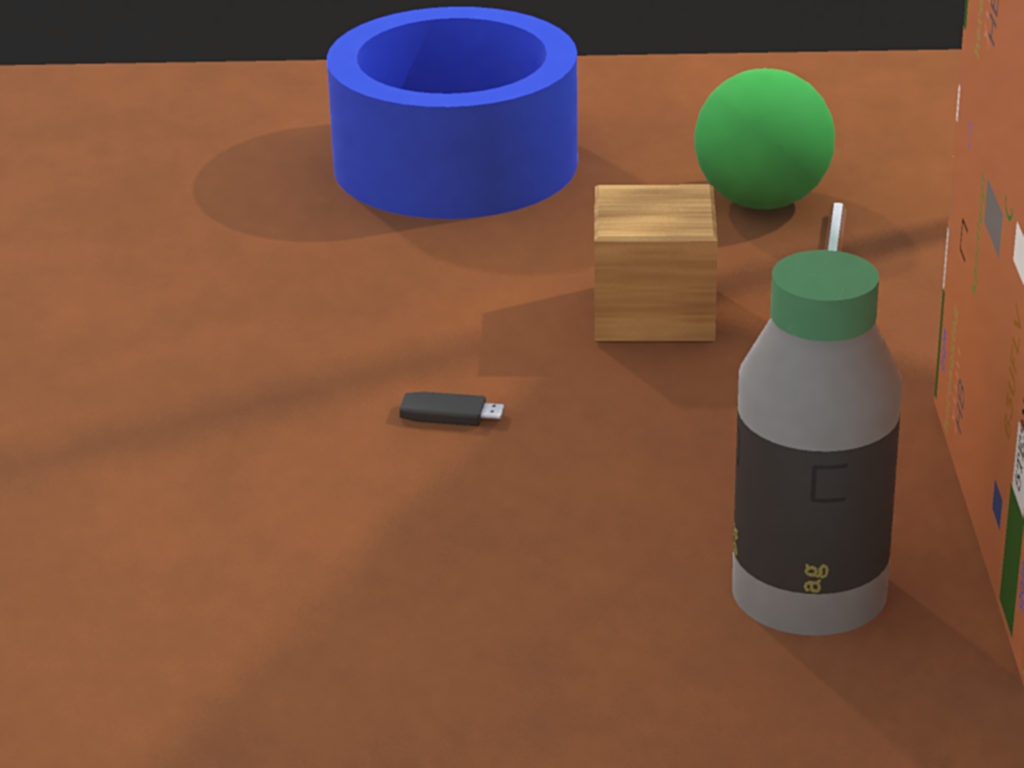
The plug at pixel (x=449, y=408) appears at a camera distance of 837 millimetres.
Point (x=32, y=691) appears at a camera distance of 717 millimetres.
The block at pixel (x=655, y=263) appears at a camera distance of 866 millimetres.
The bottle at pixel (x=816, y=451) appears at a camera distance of 700 millimetres.
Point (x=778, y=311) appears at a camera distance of 696 millimetres.
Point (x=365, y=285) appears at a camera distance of 925 millimetres.
